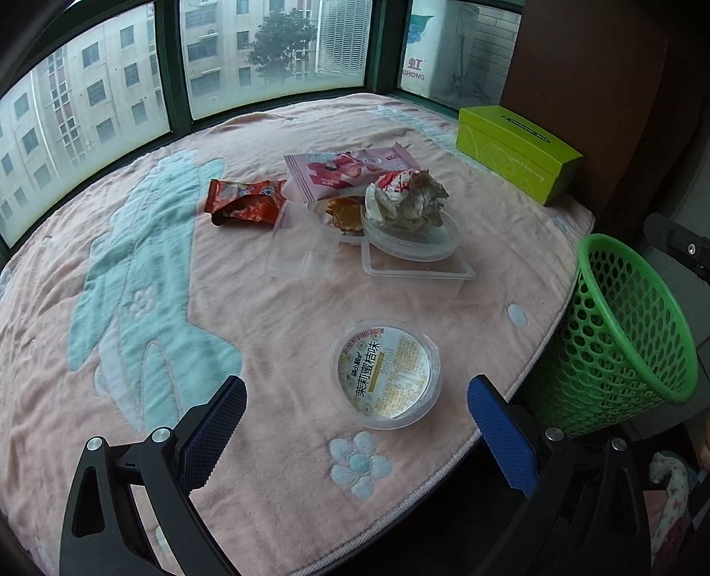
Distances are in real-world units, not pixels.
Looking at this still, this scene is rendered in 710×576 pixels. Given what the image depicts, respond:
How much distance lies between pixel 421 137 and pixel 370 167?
0.327 m

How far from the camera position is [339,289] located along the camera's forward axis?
228mm

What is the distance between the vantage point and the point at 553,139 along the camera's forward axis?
33.0cm

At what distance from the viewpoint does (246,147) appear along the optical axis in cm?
39.8

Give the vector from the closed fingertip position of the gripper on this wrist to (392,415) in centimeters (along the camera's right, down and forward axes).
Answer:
(2.3, 3.1, 1.7)

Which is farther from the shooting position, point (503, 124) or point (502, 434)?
point (503, 124)

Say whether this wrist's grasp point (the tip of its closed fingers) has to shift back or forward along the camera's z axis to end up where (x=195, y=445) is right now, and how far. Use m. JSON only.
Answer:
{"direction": "back", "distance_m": 0.066}

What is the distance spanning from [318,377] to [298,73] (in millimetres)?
802

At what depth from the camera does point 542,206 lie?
0.348 metres

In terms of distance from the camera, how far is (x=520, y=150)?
0.327 metres

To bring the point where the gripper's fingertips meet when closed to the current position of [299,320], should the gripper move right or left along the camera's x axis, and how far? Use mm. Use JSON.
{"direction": "left", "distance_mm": 42}

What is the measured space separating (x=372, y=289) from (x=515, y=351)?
134 millimetres

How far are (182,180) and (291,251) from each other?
0.878 ft

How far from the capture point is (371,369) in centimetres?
16.2

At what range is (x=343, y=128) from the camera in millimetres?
456

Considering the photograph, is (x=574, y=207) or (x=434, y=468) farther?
(x=574, y=207)

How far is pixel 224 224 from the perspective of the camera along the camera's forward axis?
0.894 ft

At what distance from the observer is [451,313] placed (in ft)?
0.717

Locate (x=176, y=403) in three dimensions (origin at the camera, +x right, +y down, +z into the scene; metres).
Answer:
(-0.131, 0.075, 0.160)

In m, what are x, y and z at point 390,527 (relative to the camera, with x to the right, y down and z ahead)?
(0.023, 0.143, 0.128)

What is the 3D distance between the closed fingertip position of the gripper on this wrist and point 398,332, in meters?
0.048

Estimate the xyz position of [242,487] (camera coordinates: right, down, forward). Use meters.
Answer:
(-0.071, 0.118, 0.133)

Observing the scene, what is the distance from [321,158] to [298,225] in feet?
0.242

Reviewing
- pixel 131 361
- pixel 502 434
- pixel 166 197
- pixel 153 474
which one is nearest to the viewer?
pixel 153 474

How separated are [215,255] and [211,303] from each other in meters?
0.061

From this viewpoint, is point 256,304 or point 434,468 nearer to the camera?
point 434,468

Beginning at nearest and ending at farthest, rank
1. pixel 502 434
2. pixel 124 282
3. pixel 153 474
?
1. pixel 153 474
2. pixel 502 434
3. pixel 124 282
